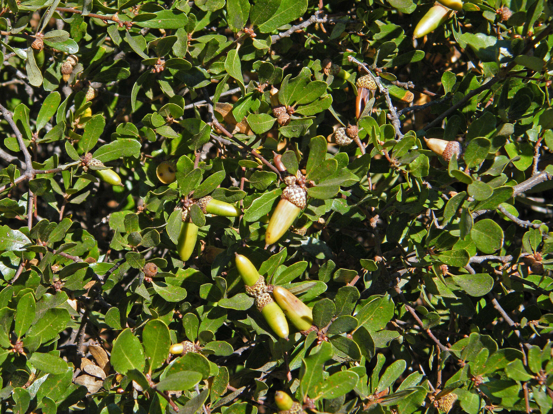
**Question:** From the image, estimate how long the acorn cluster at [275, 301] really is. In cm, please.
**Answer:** 4.2 cm

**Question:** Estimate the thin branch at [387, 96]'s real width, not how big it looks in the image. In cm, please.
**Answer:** 0.2 cm

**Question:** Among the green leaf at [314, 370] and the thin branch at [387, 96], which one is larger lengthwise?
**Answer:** the thin branch

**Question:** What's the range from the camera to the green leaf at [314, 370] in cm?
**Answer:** 21.1 cm

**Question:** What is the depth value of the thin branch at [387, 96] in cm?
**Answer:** 27.3 cm

